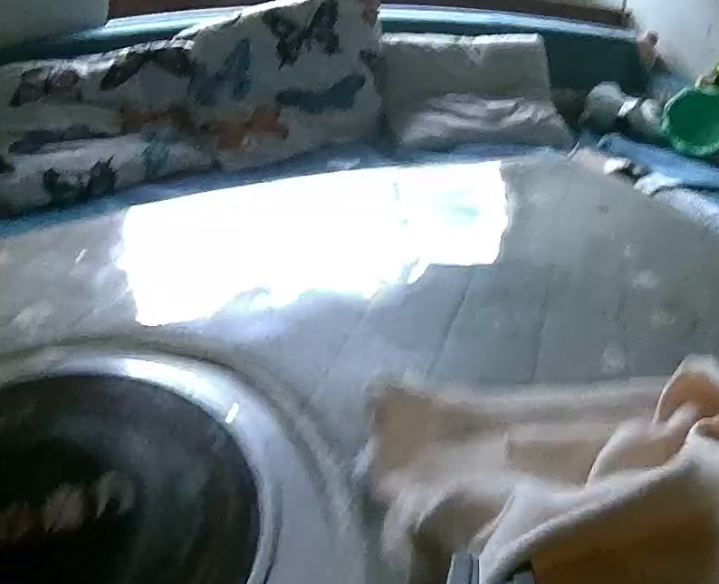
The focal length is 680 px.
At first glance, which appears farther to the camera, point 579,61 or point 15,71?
point 579,61

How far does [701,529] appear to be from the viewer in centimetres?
16.1

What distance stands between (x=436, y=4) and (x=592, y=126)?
2.537ft

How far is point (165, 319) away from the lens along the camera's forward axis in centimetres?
41.3

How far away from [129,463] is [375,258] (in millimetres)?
244

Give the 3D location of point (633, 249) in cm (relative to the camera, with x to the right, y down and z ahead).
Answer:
(22.4, -4.0, 52.6)

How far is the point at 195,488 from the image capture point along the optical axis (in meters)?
0.289

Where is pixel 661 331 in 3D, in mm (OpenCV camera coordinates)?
(195, 23, 408)

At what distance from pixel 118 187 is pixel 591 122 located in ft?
5.097

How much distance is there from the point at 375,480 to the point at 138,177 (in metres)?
1.468

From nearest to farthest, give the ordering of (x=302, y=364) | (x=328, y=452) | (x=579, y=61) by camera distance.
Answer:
(x=328, y=452) < (x=302, y=364) < (x=579, y=61)

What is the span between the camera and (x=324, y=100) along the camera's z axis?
1.868 metres

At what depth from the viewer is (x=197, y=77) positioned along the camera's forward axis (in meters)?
1.723

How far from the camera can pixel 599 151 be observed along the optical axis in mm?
1950

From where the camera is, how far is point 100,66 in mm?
1639

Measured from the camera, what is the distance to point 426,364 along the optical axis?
370mm

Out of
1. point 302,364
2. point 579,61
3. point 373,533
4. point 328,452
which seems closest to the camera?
point 373,533

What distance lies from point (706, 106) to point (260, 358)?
6.947ft

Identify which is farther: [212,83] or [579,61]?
[579,61]

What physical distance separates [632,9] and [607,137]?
3.026ft

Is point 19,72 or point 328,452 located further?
point 19,72

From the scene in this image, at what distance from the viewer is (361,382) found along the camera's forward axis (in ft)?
1.163

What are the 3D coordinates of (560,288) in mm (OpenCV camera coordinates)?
(139, -4, 456)
